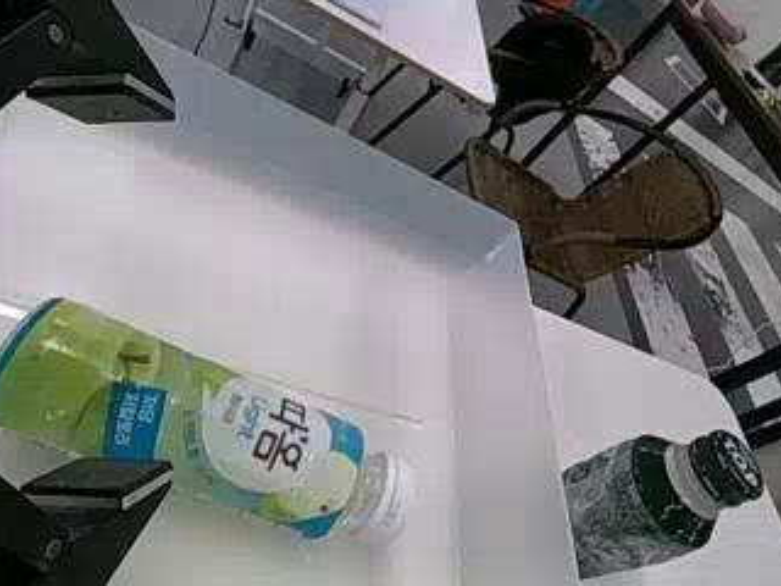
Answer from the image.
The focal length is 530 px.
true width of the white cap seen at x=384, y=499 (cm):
2.7
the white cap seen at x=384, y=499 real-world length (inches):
1.5
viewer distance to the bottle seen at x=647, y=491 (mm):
295
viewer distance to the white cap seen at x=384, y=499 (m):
0.235
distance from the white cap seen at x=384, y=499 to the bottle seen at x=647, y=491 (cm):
15.8
